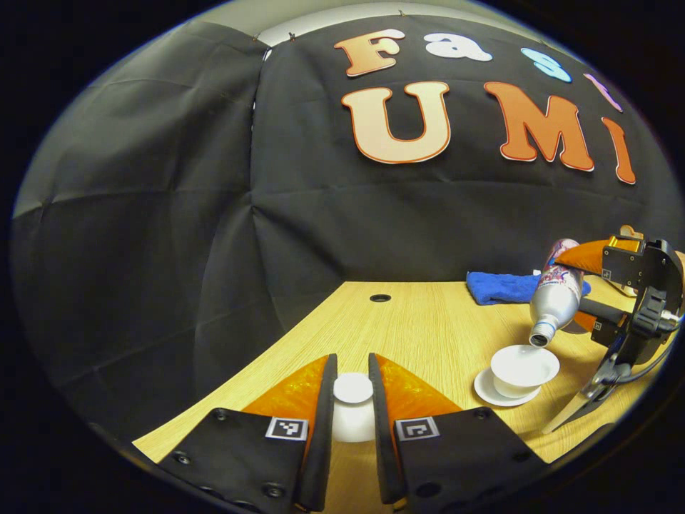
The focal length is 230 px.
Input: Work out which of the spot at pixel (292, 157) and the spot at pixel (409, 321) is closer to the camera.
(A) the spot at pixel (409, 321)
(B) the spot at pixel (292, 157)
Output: A
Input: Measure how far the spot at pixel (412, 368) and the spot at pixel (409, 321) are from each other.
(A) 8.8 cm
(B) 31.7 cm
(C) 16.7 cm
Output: C
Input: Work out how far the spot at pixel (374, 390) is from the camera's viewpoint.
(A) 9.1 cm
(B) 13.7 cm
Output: A
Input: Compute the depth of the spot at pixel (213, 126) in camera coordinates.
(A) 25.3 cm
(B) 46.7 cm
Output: B
